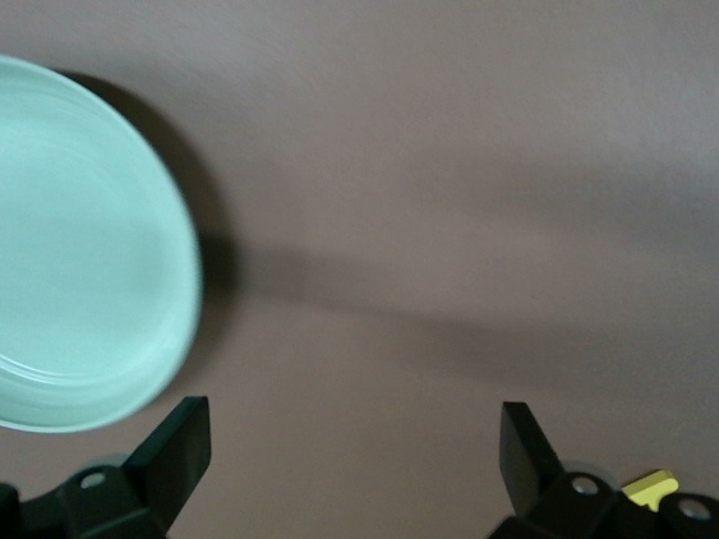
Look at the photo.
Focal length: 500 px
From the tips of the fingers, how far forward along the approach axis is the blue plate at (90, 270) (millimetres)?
111
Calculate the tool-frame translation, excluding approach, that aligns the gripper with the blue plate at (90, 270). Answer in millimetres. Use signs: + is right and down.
[-155, -35]
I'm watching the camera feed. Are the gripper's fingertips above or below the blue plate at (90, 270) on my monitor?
below
